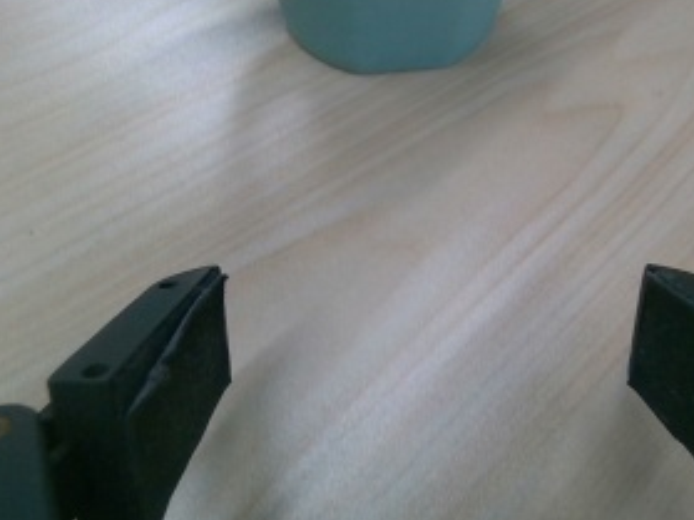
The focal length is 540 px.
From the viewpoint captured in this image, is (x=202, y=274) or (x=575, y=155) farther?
(x=575, y=155)

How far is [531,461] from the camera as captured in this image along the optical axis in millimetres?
106

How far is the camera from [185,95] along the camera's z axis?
0.164 metres

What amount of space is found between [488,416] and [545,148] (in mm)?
80

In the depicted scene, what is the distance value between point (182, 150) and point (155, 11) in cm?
6.8

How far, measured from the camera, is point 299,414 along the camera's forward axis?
0.368 feet

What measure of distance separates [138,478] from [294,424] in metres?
0.048

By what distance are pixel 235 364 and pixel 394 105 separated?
0.089 meters

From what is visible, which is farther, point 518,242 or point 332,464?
point 518,242

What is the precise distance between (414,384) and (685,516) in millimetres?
58

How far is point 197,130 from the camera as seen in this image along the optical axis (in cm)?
15.6

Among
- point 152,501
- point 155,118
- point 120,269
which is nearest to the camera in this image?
point 152,501

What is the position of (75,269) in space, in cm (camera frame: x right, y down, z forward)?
(-6.5, 0.2, 13.3)

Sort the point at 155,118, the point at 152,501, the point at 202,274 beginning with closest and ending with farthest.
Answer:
the point at 152,501
the point at 202,274
the point at 155,118

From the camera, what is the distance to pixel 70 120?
0.526 ft

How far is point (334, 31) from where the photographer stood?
0.509ft

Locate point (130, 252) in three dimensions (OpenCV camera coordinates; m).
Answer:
(-0.052, -0.002, 0.135)

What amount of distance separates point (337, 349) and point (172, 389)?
0.163 ft

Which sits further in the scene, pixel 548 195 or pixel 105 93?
pixel 105 93

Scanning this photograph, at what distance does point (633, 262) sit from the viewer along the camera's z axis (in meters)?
0.129

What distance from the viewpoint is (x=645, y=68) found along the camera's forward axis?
167mm

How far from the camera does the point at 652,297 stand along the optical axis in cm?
8.6

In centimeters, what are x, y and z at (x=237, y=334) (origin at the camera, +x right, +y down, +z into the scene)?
(-2.4, 1.7, 12.2)
